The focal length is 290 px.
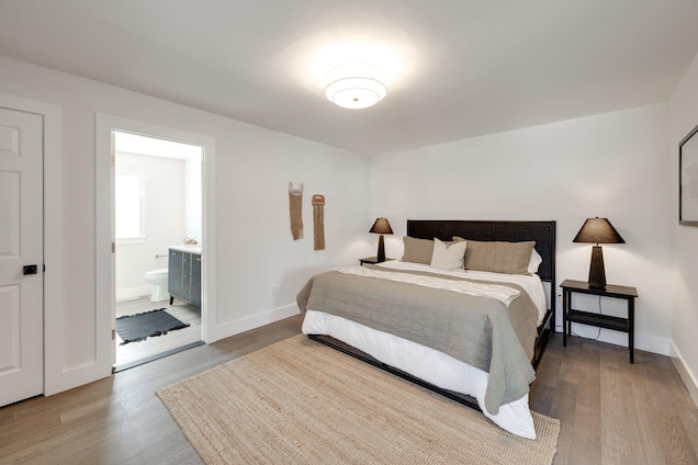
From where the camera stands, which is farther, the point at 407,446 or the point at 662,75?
the point at 662,75

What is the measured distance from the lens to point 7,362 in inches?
80.9

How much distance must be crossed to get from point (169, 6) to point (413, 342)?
259cm

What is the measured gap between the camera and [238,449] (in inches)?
65.4

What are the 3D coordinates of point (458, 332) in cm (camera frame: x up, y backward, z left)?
(-68, -198, -74)

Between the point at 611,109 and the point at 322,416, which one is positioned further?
the point at 611,109

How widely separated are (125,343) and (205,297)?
0.96 m

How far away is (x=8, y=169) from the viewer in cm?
202

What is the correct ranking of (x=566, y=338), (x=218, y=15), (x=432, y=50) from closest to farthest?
1. (x=218, y=15)
2. (x=432, y=50)
3. (x=566, y=338)

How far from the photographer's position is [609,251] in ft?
9.95

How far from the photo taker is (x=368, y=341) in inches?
100

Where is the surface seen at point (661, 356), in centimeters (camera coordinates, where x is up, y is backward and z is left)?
(-116, -272, -291)

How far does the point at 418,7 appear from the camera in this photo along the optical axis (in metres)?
1.51

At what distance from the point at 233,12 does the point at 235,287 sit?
2607 mm

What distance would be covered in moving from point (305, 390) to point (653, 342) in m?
3.32

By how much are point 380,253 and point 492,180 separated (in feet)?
6.30

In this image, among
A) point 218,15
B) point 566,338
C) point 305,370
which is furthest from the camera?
point 566,338

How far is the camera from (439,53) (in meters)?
1.91

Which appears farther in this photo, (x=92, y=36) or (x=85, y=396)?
(x=85, y=396)

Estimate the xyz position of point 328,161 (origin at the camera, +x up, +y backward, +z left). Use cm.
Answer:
(107, -440, 31)

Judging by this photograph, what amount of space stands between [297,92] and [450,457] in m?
2.79

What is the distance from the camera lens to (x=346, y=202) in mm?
4737

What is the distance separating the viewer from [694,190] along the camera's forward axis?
2.07 m
